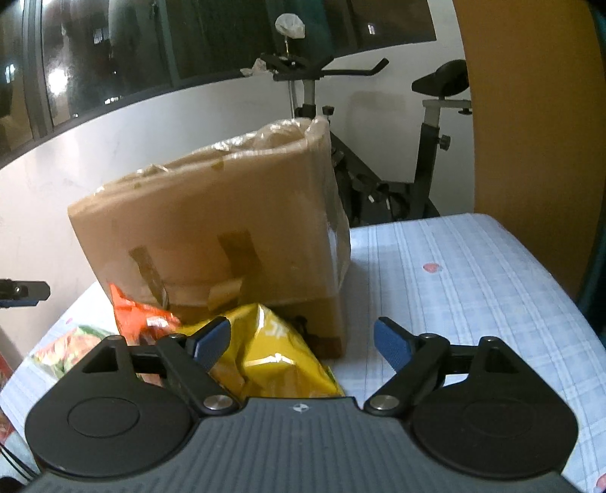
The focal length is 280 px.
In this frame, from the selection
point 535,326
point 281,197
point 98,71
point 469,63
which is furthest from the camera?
point 98,71

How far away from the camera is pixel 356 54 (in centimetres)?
113.5

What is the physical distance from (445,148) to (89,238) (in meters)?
0.996

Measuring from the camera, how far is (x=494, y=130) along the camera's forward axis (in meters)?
0.430

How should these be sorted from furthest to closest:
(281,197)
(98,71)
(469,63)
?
1. (98,71)
2. (469,63)
3. (281,197)

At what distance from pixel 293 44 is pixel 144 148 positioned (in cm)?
114.8

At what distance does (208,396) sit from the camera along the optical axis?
58 mm

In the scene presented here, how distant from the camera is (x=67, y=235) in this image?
91.8 cm

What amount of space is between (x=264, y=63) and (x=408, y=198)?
118.1cm

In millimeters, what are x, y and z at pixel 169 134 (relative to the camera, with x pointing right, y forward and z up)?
(-619, 1158, 553)

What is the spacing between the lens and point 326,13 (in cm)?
124.2

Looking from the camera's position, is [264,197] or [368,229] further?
[368,229]

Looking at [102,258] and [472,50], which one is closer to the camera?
[102,258]

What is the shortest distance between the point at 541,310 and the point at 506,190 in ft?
1.049

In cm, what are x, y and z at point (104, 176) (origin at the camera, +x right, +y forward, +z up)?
(-86.0, 99.4, 33.0)

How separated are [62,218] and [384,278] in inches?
49.66

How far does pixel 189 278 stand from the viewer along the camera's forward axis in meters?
0.258

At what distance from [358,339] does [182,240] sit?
21.1cm

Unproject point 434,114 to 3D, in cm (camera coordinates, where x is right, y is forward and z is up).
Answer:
(44.8, 79.6, 46.0)

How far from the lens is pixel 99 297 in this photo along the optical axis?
51.7 cm

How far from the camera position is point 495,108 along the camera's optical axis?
0.405 meters

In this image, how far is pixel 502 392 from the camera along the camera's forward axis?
0.050 metres

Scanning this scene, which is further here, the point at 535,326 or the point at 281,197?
the point at 535,326
